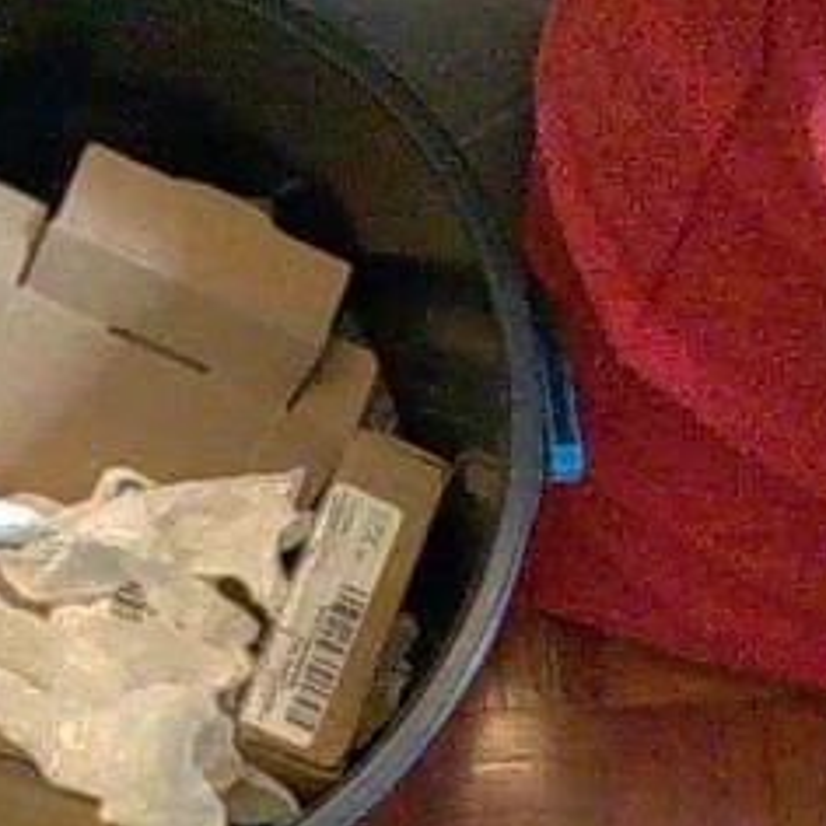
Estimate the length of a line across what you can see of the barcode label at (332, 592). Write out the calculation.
Physical size ≈ 9.7 cm
Endpoints: (276, 737), (370, 499)
Size in the image = √((370 − 276)² + (737 − 499)²) = 256 px
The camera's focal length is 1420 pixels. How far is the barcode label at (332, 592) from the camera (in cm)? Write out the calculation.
Distance = focal length × physical size ÷ size in the image = 1420 × 9.7 ÷ 256 = 53.8 cm
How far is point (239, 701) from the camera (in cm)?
53.5
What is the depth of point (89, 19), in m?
0.467
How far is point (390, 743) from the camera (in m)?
0.409
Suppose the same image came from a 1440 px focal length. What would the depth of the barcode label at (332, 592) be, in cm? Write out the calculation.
Distance = focal length × physical size ÷ size in the image = 1440 × 9.7 ÷ 256 = 54.6 cm
